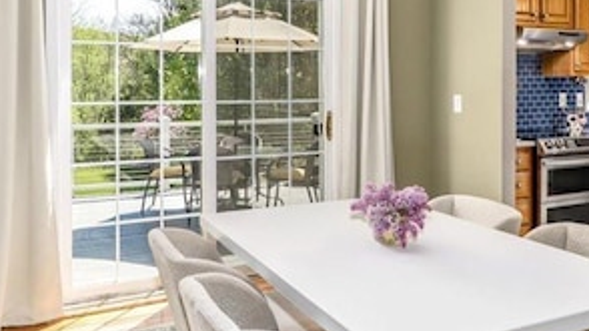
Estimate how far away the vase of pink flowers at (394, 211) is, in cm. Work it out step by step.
Endpoints: (350, 210), (429, 210)
Actual size ≈ 27.5 cm
Size in the image = 429 - 350 = 79 px
Focal length ≈ 600 px
Depth = focal length × actual size / size in the image = 600 × 27.5 / 79 = 208.9 cm
